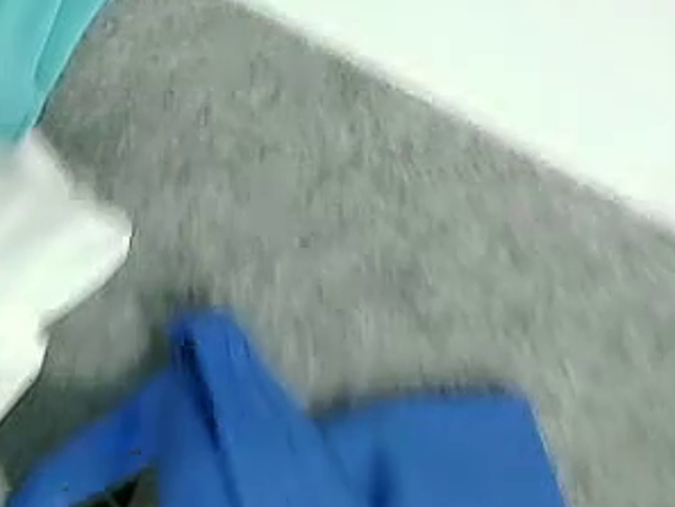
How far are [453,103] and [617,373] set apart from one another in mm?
88

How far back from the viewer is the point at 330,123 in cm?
26.1

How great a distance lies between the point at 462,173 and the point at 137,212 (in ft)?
0.283

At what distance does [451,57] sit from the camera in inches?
11.61

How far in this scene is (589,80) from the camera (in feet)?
0.986

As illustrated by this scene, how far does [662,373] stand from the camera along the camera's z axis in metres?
0.279

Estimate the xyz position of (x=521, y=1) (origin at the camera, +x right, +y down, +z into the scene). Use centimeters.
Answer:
(4.7, -6.6, 28.9)

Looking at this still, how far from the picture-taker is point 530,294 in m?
0.268

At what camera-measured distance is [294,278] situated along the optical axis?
245mm

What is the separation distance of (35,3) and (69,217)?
53 millimetres

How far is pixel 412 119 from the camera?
27.1cm

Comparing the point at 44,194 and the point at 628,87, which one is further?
the point at 628,87

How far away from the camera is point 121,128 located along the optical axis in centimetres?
24.0

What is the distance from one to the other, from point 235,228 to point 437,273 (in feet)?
0.170

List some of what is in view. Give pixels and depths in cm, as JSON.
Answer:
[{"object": "white wall", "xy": [621, 5], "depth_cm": 28.6}]

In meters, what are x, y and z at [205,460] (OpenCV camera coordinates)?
(-0.029, 0.045, 0.223)
